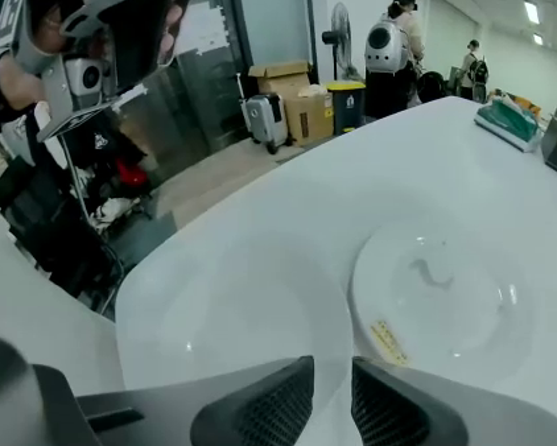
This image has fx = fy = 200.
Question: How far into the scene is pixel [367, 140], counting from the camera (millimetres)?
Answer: about 324 millimeters

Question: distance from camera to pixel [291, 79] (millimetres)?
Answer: about 1945 millimeters

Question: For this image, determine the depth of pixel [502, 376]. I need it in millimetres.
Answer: about 54 millimeters

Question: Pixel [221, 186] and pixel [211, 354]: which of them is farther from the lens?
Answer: pixel [221, 186]

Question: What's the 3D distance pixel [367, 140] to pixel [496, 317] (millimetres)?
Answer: about 329 millimeters

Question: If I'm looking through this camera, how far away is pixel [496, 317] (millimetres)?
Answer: about 82 millimeters

